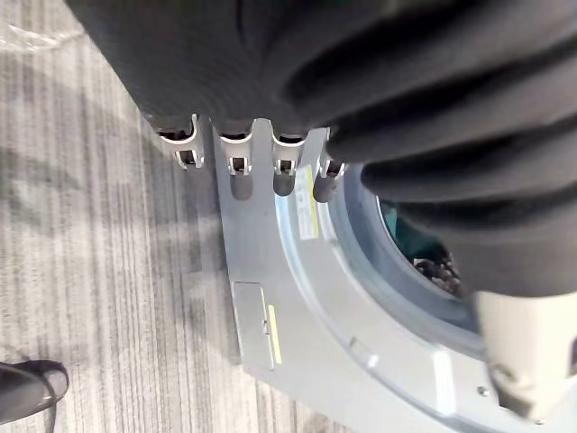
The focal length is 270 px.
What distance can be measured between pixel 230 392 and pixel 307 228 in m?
0.40

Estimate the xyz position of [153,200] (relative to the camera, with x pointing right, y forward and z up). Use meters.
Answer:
(-0.244, 0.469, 0.041)

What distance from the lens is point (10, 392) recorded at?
1.099 feet

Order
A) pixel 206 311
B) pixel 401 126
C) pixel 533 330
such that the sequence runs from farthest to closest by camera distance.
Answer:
pixel 206 311 → pixel 533 330 → pixel 401 126

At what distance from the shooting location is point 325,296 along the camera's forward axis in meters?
0.35

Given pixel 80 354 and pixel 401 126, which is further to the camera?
pixel 80 354

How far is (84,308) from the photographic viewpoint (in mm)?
405

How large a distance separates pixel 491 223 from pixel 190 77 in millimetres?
82

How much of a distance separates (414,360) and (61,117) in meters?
0.56

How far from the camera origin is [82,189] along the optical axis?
41.0cm

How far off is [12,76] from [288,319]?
514 millimetres

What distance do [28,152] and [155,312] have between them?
294 mm

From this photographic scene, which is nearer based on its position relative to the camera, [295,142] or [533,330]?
[533,330]

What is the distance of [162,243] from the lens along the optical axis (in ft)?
1.55

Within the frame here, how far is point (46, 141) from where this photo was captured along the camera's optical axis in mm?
386

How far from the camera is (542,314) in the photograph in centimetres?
10.4

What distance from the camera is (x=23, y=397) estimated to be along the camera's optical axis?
0.34 meters

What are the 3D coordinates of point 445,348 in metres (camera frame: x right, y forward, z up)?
(0.141, 0.256, -0.117)

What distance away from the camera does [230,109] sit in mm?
75

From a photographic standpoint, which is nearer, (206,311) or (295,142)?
(295,142)

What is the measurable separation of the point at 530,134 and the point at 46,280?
0.52 meters

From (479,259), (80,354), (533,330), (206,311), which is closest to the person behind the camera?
(479,259)

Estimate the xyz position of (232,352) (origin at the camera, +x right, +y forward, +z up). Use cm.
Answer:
(-12.5, 53.8, -25.3)
